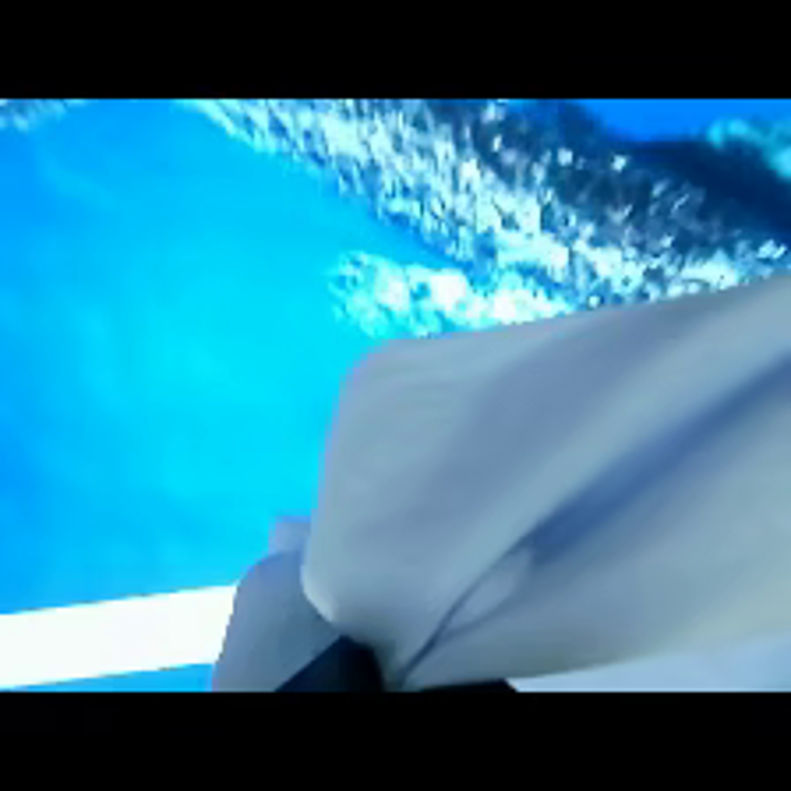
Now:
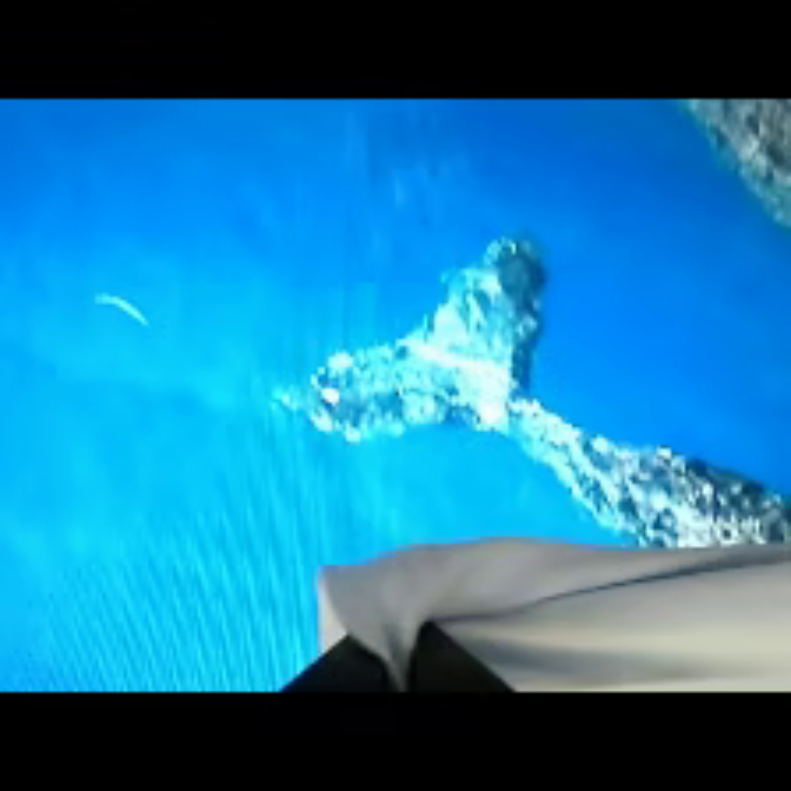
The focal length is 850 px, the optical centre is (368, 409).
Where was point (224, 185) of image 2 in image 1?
out of view
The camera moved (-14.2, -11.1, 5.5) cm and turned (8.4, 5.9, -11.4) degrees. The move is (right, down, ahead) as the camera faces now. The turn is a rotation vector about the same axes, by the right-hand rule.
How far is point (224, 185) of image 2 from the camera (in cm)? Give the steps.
Match in image 1: out of view, so can't triangulate
Depth by eye ≈ 29.6 cm
